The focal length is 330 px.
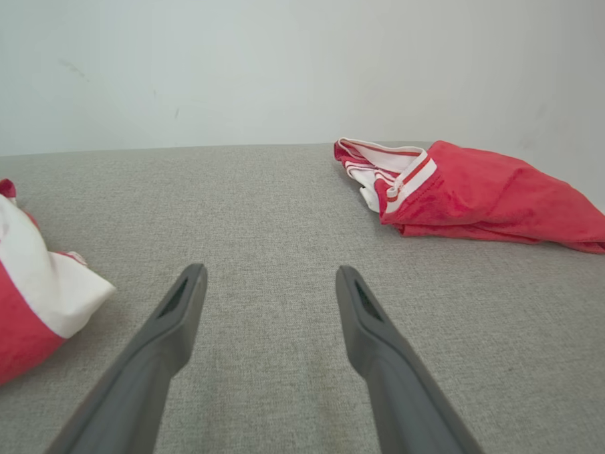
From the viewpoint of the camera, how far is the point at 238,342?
17.7cm

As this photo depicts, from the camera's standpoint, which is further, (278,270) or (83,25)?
(83,25)

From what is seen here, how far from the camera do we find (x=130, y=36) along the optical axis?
50.4cm

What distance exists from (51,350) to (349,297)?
0.143 m

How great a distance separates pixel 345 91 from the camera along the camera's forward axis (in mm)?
618

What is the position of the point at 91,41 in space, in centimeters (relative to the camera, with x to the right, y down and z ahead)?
(-34.1, -30.1, 49.7)

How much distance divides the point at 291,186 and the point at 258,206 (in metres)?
0.048

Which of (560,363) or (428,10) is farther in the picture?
(428,10)

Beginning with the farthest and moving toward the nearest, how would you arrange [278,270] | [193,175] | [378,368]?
[193,175] > [278,270] > [378,368]

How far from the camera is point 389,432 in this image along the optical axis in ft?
0.227

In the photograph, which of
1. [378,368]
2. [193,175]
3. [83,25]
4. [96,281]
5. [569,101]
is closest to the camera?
[378,368]

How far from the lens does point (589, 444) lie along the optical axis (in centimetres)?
16.1

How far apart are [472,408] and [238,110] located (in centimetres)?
56.7

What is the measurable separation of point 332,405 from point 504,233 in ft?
0.648

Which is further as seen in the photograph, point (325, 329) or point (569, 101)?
point (569, 101)

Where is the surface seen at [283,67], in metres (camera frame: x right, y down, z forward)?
(-0.033, -0.279, 0.574)

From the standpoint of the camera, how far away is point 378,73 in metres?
0.610

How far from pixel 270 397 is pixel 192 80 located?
0.553 m

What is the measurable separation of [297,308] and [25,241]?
148 millimetres

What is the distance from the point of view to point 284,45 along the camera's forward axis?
1.819ft

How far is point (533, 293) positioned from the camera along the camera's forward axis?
0.760ft

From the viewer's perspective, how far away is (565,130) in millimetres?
761

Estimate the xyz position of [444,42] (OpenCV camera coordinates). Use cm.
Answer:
(25.4, -33.1, 60.3)
